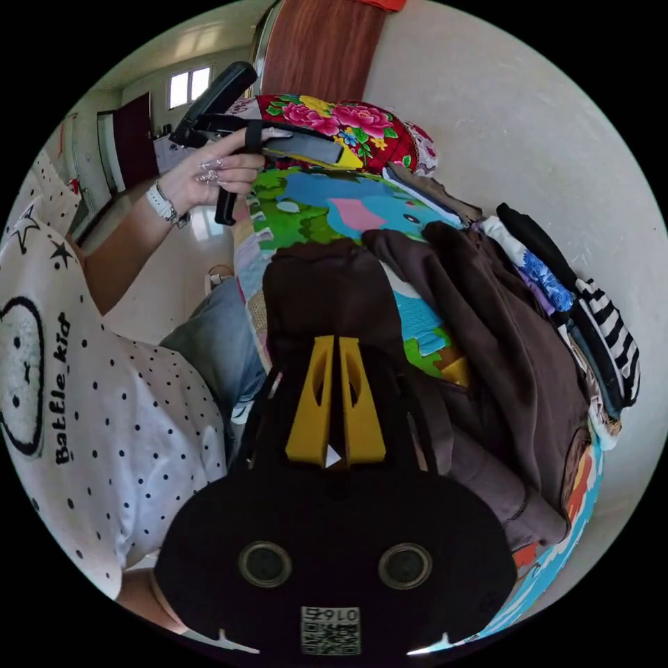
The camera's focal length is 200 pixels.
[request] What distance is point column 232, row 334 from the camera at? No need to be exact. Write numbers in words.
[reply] Forty-six centimetres
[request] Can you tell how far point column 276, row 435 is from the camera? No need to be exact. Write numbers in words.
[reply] Six centimetres
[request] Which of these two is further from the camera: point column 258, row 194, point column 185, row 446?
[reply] Point column 258, row 194
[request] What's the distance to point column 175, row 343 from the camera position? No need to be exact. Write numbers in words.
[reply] Forty centimetres
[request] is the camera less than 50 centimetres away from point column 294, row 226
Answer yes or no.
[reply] Yes
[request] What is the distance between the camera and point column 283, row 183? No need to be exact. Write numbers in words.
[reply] Fifty-two centimetres
